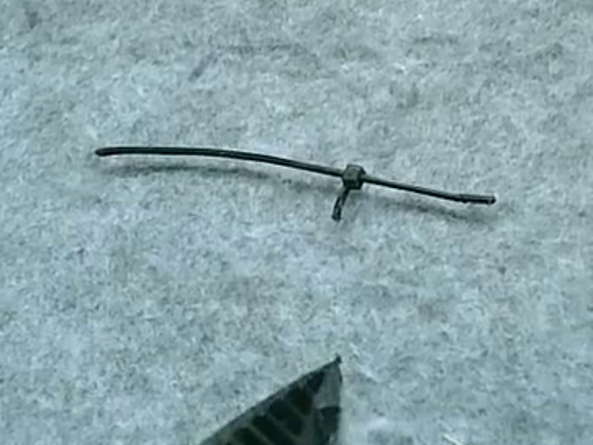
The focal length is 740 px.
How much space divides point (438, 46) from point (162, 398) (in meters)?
0.111

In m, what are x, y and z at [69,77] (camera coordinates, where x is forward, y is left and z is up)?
(0.233, 0.067, 0.043)

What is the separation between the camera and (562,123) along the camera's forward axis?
168mm

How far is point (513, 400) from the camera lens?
5.83 inches

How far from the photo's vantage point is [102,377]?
0.188 m

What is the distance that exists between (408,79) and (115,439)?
0.375 feet

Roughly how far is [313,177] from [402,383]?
58mm

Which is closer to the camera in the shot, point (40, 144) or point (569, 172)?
point (569, 172)

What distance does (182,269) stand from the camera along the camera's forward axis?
0.191 metres

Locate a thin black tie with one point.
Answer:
[331, 174]

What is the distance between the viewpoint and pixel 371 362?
0.534ft

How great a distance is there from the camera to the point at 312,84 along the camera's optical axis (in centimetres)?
19.8

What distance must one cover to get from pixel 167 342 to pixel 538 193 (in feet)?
0.314

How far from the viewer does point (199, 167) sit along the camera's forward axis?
201 mm

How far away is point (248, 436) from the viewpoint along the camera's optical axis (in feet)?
0.356

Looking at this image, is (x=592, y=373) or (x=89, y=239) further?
(x=89, y=239)

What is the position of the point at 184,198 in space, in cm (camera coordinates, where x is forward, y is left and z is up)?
(19.9, 2.9, 0.6)

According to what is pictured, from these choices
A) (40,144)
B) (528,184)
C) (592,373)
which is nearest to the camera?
(592,373)
